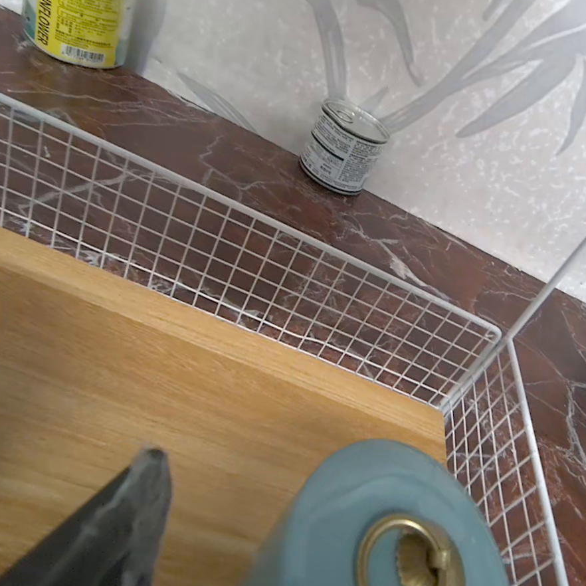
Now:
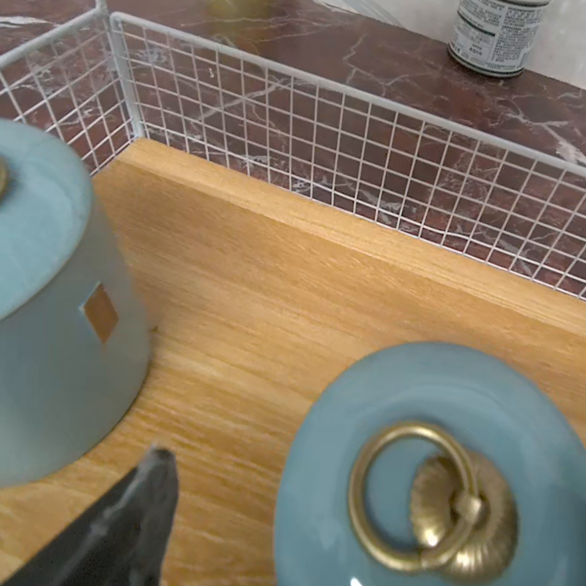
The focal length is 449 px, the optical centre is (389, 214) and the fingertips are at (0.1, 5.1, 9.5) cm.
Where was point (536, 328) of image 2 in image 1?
[378, 426]
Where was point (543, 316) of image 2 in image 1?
[384, 414]
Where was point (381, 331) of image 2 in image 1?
[243, 436]
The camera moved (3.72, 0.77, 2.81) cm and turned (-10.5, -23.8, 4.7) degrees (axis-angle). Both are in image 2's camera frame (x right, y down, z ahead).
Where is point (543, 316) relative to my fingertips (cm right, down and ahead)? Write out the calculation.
In image 1: (384, 414)
Lens distortion: small
With the camera's turn undone = (384, 414) rotated by (10.5, 23.8, -4.7) degrees = (589, 326)
Disparity in x = 589 - 543 = 46 px
Pixels from centre = 589 - 389 = 200 px
Depth = (focal length * move right - pixels from centre * move ahead) / disparity = (449 * 3.72 - 200 * 2.81) / 46 = (1670.28 - 562) / 46 = 1108.28 / 46 = 24.1 cm
Right of the camera ≈ 8.3 cm
Down from the camera ≈ 5.1 cm
From the fingertips = (right, down, depth) - fingertips = (8.3, 5.1, 24.1) - (0.1, 5.1, 9.5) = (8.2, 0.0, 14.6) cm
Would closing now pinch that exact spot? no
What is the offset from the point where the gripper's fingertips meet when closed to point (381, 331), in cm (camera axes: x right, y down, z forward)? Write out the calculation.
In image 1: (243, 436)
Lens distortion: small
With the camera's turn undone = (243, 436) rotated by (10.5, 23.8, -4.7) degrees = (451, 337)
Disparity in x = 451 - 381 = 70 px
Pixels from centre = 451 - 389 = 62 px
Depth = (focal length * move right - pixels from centre * move ahead) / disparity = (449 * 3.72 - 62 * 2.81) / 70 = (1670.28 - 174.22) / 70 = 1496.06 / 70 = 21.4 cm
Right of the camera ≈ -0.4 cm
Down from the camera ≈ 5.2 cm
From the fingertips = (right, down, depth) - fingertips = (-0.4, 5.2, 21.4) - (0.1, 5.1, 9.5) = (-0.5, 0.1, 11.9) cm
Would closing now pinch that exact spot? no
